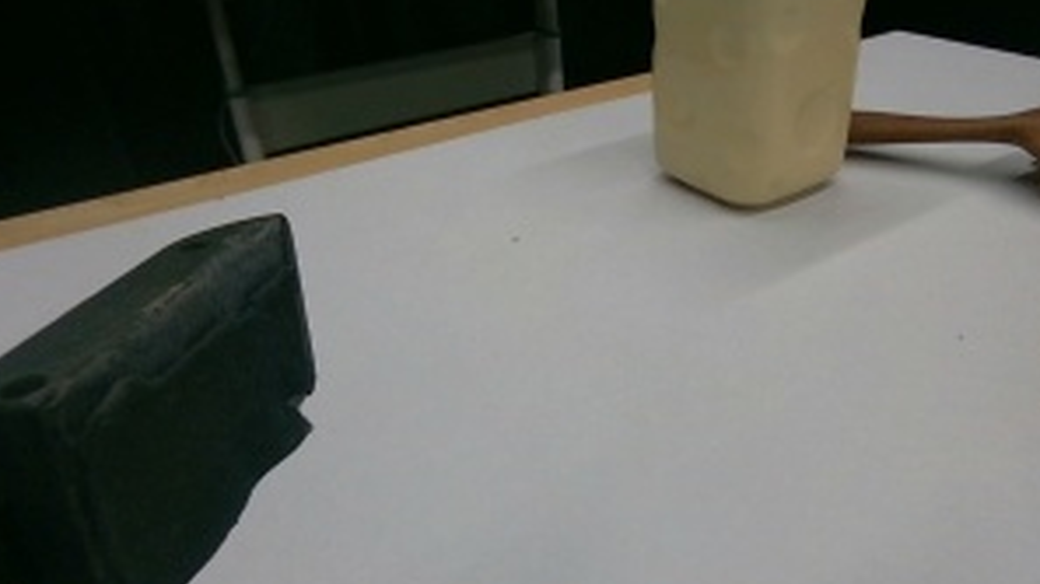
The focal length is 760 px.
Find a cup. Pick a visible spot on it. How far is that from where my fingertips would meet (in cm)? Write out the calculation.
Where the fingertips would meet: at (698, 286), depth ≈ 11.2 cm
Cup: at (758, 8), depth ≈ 32.6 cm
Forward = object depth - fingertip depth = 32.6 - 11.2 = 21.4 cm
Right of the fingertips ≈ 4.5 cm
Down from the fingertips ≈ -11.6 cm
Total distance = sqrt(forward^2 + right^2 + down^2) = sqrt(21.4^2 + 4.5^2 + (-11.6)^2) = 24.8 cm
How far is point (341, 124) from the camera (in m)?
1.73
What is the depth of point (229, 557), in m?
0.20
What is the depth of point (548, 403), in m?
0.25
